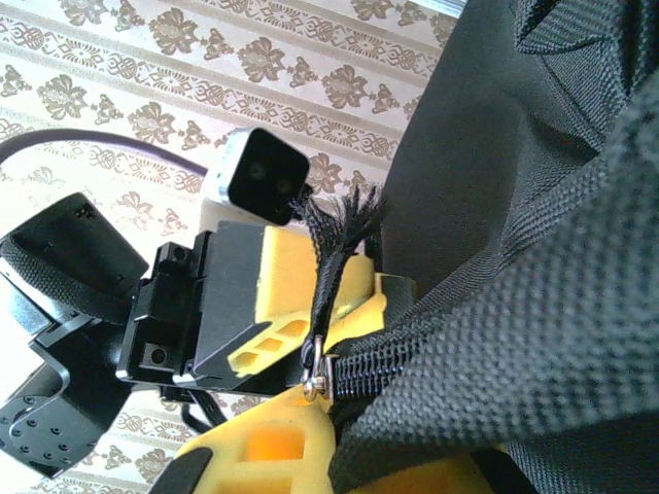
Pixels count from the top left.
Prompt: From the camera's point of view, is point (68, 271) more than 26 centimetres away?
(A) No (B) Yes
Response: A

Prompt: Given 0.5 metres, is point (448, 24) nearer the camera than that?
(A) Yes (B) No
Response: B

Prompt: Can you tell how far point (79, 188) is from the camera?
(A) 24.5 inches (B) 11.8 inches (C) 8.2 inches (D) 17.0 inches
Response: A

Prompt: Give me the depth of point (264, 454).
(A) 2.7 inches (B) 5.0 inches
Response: A

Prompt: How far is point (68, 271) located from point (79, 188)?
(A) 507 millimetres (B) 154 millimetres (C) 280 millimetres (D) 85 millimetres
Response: A

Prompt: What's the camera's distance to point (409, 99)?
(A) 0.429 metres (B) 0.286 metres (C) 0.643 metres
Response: C

